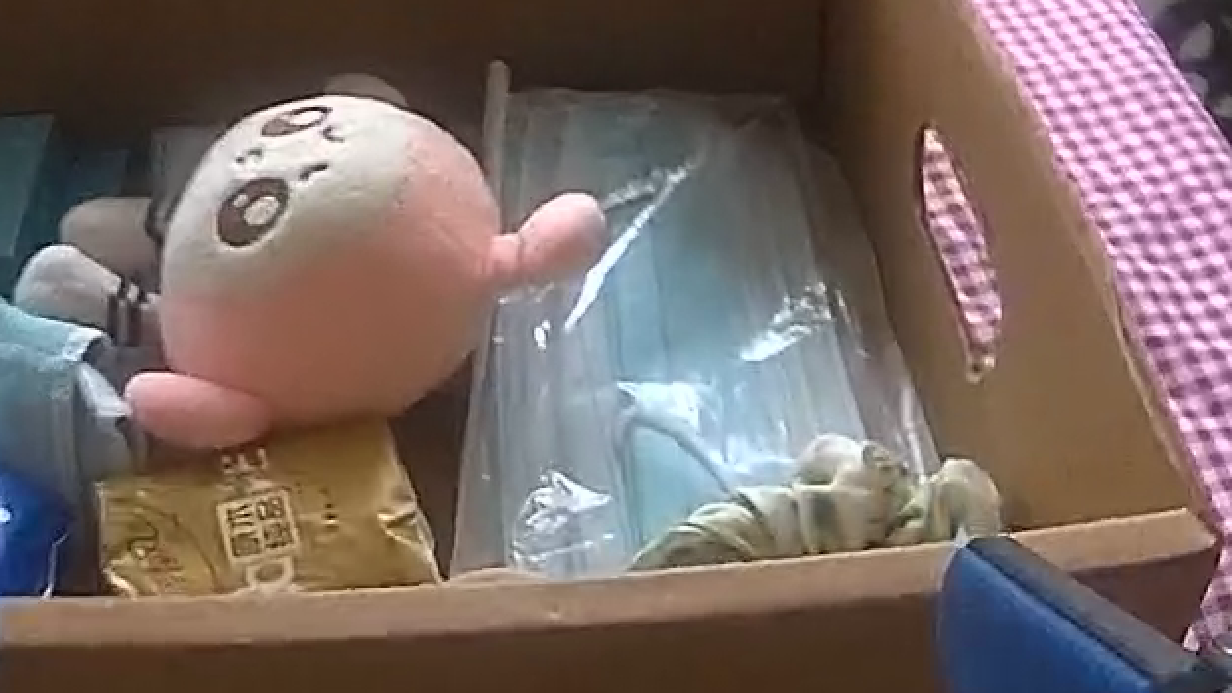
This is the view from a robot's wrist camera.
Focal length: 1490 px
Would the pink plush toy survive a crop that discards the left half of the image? no
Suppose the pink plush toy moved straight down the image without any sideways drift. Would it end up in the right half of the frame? no
